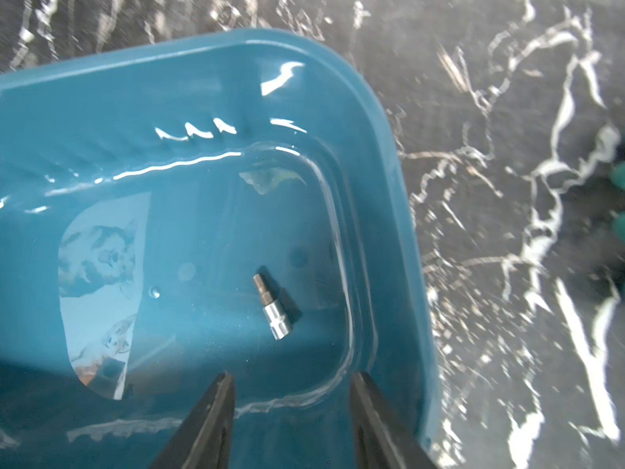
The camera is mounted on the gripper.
I need the offset from my fingertips to the storage box at (171, 75) along my own left/right, up/down and forward/back axes. Reply in plain English.

53 mm to the left, 93 mm up and 67 mm forward in the hand's frame.

